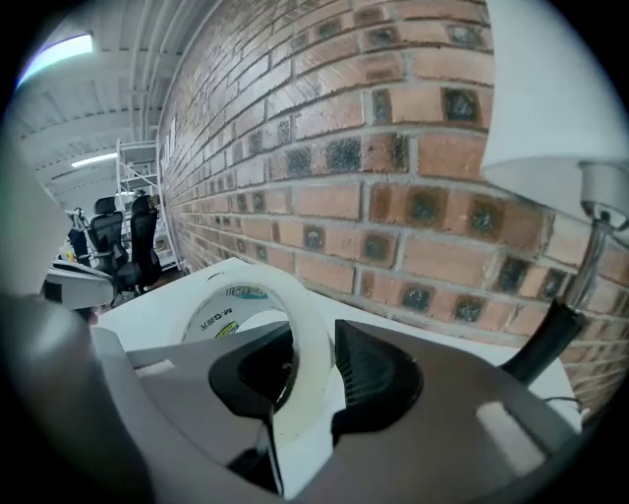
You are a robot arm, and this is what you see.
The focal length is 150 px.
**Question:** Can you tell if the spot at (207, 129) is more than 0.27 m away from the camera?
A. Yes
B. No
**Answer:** A.

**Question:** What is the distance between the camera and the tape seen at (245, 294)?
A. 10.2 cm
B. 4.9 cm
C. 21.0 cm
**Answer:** A.

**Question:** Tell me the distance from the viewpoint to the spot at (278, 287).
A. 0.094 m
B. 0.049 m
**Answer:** A.

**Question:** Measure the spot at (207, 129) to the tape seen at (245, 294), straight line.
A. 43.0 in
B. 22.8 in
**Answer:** B.

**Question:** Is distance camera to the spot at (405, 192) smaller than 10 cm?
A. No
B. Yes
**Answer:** A.

